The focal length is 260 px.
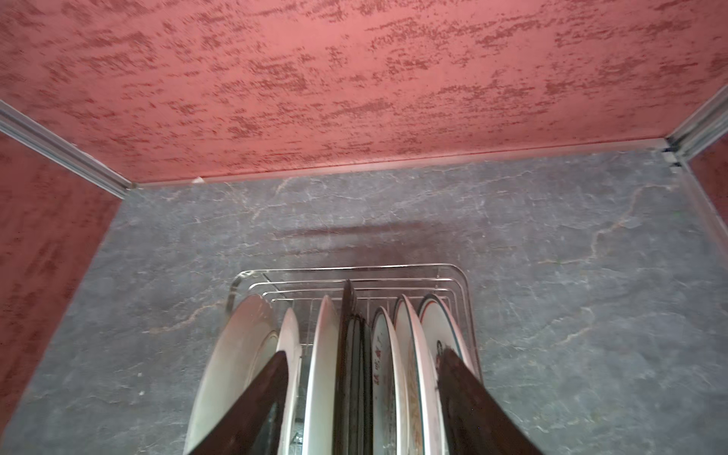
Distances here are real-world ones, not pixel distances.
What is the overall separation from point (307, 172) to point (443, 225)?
0.300 meters

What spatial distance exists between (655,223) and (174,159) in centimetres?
89.2

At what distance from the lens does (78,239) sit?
0.590 meters

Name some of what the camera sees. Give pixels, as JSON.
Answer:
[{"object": "dark-rimmed striped plate", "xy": [349, 315]}]

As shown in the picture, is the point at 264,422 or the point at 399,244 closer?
the point at 264,422

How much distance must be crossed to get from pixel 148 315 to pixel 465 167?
2.115 ft

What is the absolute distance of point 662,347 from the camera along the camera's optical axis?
0.317 meters

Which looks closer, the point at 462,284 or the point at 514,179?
the point at 462,284

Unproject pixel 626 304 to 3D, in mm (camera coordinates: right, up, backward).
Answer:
(359, -105, -343)

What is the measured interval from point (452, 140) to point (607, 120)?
24.7 centimetres

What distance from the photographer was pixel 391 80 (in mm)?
380

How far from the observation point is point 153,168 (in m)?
0.620

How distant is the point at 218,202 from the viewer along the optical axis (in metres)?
0.566

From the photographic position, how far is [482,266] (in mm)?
400

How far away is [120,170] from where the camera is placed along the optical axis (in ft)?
2.059

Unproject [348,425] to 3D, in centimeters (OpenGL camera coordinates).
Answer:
(-0.8, -13.4, -17.9)

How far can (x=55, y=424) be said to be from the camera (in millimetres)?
421

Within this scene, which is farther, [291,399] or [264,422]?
[291,399]
